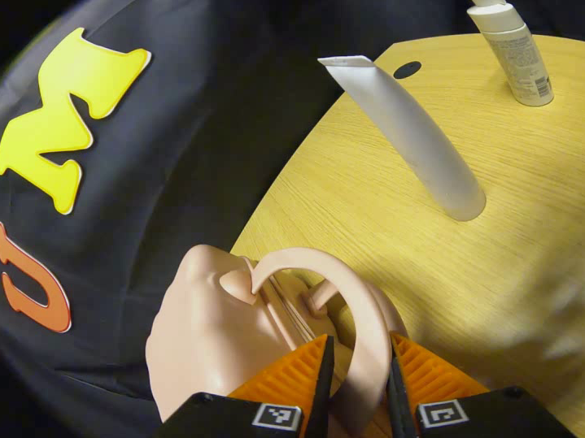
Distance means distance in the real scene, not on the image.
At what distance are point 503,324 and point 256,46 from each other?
57.6cm

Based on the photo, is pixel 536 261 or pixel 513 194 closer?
pixel 536 261

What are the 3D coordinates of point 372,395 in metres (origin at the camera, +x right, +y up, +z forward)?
(0.028, -0.086, 0.082)

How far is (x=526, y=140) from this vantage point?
16.0 cm

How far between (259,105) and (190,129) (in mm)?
138

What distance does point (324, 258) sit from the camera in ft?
0.482

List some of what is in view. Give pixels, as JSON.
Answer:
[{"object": "white squeeze tube", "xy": [410, 136]}, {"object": "white pump bottle", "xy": [512, 43]}, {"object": "small peach-pink plastic suitcase", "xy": [206, 331]}]

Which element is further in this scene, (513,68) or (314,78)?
(314,78)

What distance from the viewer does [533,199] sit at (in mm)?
141

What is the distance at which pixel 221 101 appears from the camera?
41.9 centimetres

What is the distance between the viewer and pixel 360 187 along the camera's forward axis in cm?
31.8

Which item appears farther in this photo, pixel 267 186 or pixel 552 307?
pixel 267 186

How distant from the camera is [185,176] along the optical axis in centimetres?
45.7

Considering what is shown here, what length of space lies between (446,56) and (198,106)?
0.447 metres

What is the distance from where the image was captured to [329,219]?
33.8 centimetres

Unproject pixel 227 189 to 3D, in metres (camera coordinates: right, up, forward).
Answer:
(-0.130, 0.065, 0.496)

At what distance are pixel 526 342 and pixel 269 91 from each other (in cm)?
54.4

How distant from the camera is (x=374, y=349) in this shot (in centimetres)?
9.8
